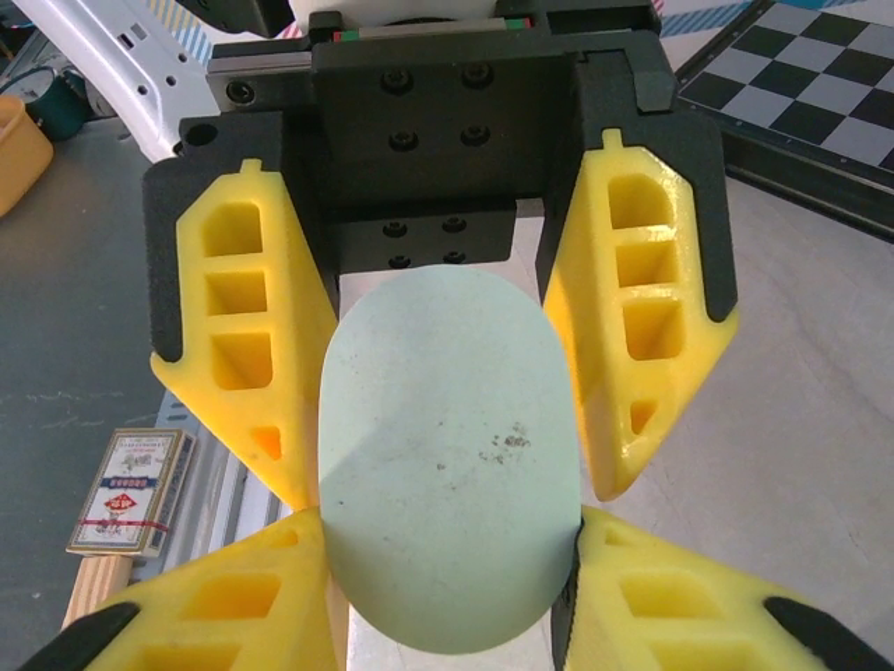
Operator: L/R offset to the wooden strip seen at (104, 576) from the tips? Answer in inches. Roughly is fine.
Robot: Approximately 9 inches left.
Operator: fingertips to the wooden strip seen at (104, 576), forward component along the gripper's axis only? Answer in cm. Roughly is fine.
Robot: 18 centimeters ahead.
